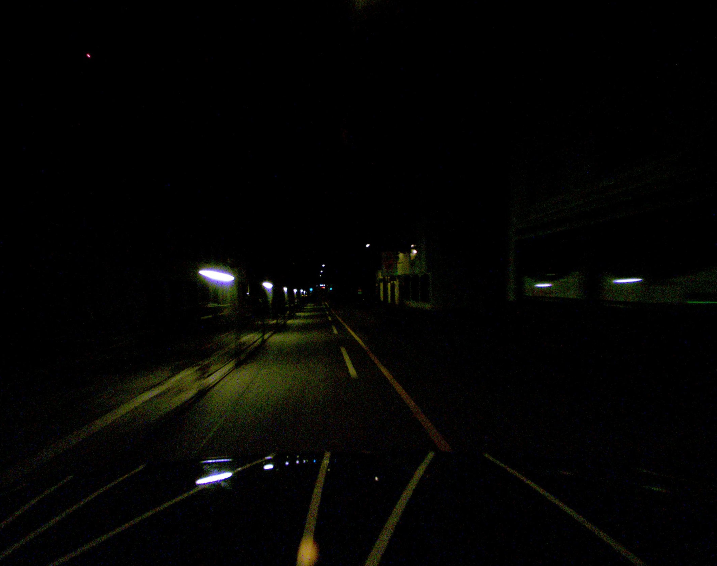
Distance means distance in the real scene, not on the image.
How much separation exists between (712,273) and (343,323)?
41.4 ft

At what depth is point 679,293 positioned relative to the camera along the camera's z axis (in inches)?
314

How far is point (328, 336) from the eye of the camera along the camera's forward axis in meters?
11.6

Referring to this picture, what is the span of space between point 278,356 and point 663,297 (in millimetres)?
9778

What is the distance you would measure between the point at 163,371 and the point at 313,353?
12.3ft

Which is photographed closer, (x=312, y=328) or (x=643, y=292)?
(x=643, y=292)

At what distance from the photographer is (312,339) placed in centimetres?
1097

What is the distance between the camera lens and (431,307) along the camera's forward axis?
23.6m

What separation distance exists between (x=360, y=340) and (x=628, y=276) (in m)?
7.80

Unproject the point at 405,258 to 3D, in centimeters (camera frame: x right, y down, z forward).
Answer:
(407, -216, 2862)

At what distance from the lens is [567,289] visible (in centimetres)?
1123

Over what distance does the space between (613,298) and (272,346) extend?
33.5 ft

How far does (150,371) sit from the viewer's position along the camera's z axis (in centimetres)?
651

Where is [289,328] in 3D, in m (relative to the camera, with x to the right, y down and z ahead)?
(-3.44, 2.24, 14.87)

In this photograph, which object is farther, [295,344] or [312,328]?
[312,328]

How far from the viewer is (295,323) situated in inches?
690

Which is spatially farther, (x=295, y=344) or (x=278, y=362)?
(x=295, y=344)

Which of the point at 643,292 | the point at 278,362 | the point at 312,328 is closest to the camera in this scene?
the point at 278,362

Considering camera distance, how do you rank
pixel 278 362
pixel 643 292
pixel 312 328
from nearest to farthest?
pixel 278 362
pixel 643 292
pixel 312 328

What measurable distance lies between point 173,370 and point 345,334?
6698 mm

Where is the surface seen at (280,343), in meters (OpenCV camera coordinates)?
(-2.75, 2.09, 10.37)

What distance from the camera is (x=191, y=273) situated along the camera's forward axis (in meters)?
27.7

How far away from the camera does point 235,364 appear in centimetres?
726
